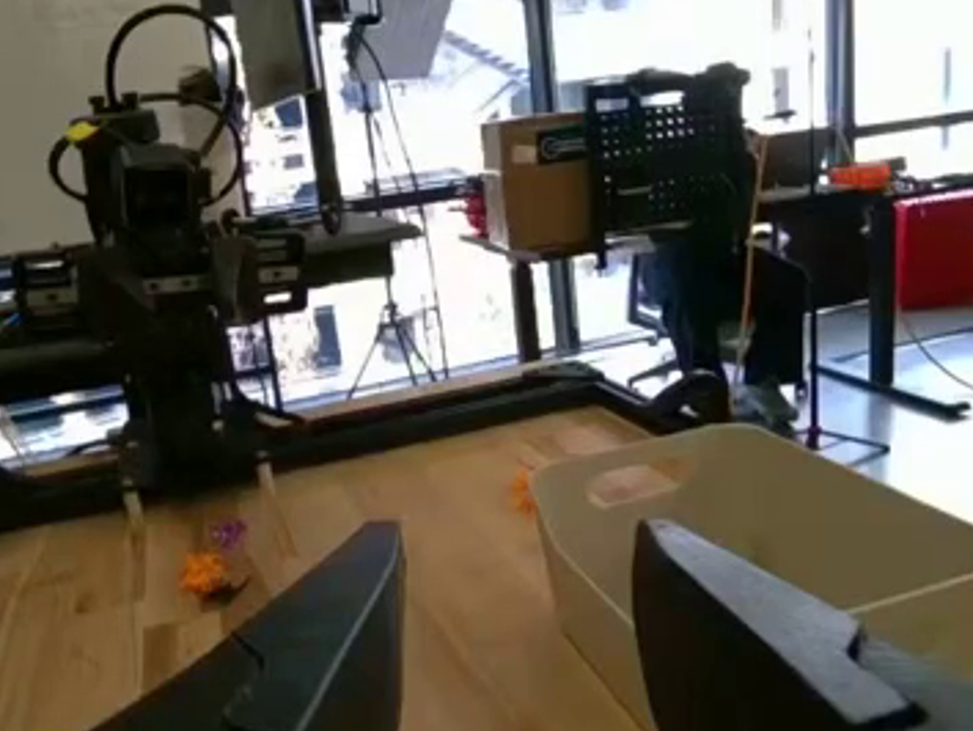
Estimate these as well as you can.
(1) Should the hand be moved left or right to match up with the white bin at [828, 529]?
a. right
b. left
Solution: a
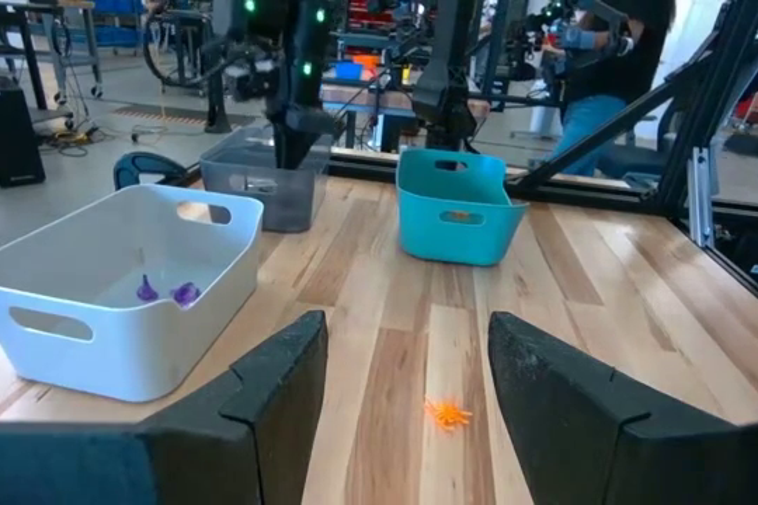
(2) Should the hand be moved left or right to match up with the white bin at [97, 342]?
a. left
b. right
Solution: a
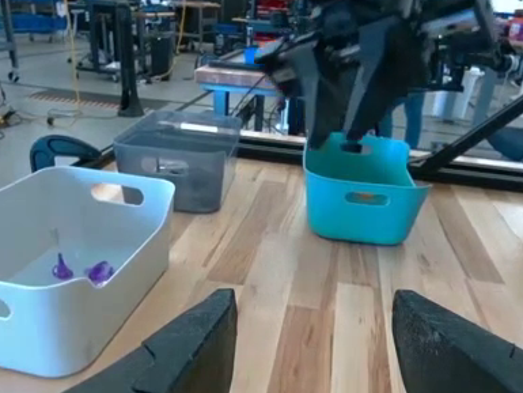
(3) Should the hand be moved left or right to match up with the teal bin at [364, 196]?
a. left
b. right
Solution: b
